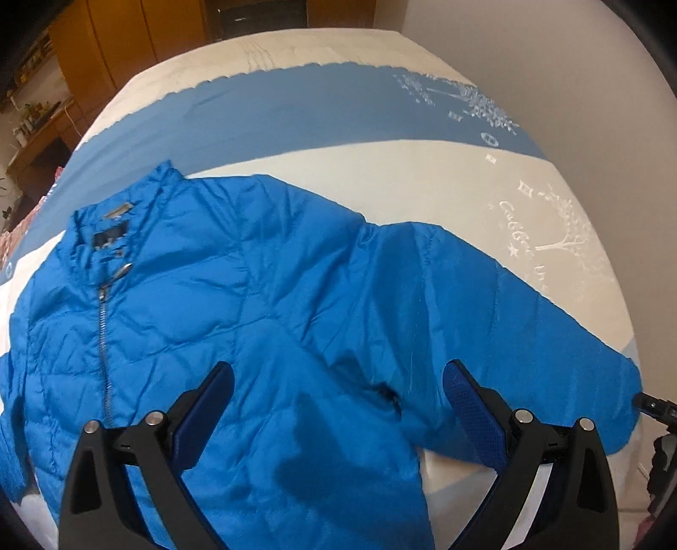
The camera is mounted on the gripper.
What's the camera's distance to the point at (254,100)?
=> 27.3 cm
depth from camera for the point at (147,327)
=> 15.6 cm
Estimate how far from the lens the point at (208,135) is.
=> 24.7 cm
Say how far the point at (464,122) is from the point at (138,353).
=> 46.2 cm
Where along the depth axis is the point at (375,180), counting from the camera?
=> 23.1 cm
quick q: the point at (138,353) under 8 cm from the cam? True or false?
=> False
